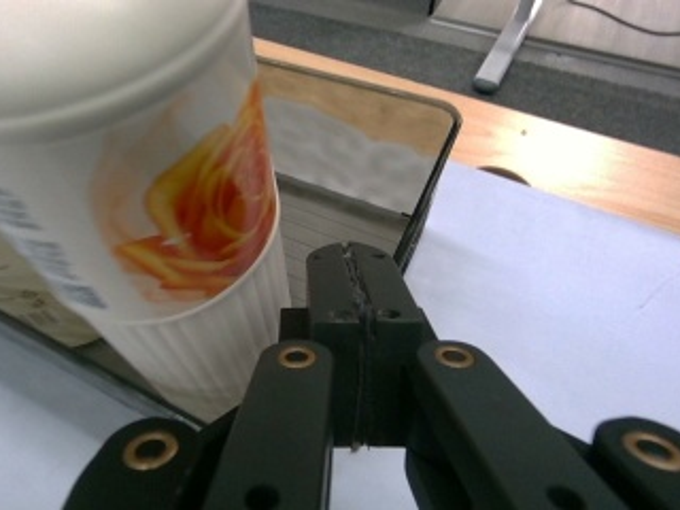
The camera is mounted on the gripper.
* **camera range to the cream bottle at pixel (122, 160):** 2.9 in
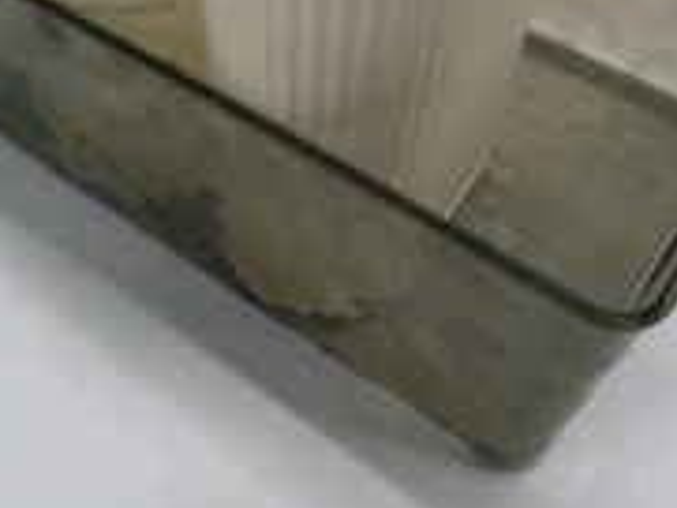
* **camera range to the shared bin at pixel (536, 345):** 6.0 in
